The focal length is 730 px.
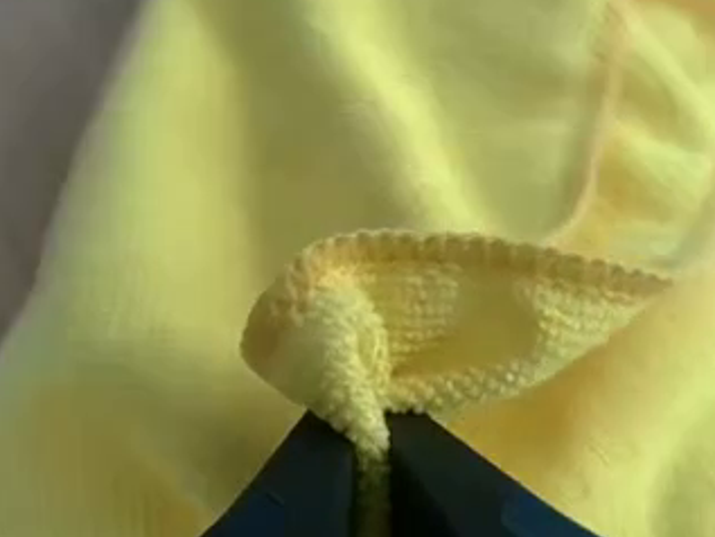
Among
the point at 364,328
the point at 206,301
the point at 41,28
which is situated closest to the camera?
the point at 364,328

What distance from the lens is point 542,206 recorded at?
0.144 m

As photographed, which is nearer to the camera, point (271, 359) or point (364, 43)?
point (271, 359)

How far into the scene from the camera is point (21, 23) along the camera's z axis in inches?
6.05

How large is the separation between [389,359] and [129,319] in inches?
1.86

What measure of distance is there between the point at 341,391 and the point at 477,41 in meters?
0.091

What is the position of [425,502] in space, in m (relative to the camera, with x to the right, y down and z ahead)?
(0.007, 0.023, 0.072)

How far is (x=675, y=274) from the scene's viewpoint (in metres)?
0.145

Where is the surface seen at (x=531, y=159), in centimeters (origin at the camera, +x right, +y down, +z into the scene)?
(3.4, -2.1, 14.8)

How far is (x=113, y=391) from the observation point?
120 mm

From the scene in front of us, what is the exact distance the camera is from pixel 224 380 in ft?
0.403

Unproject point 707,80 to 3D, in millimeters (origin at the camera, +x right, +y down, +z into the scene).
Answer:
(77, -42, 170)

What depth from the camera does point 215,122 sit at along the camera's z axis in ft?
0.467

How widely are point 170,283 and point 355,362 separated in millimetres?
45

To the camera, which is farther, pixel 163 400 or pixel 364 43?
pixel 364 43

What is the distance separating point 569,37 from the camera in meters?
0.155

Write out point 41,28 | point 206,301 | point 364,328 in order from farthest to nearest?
point 41,28 > point 206,301 > point 364,328

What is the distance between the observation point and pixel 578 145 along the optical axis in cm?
15.0

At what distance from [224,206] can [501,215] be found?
0.052m

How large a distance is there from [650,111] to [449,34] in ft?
0.145

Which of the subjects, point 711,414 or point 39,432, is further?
point 711,414

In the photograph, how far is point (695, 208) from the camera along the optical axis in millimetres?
152

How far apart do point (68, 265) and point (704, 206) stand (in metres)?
0.124
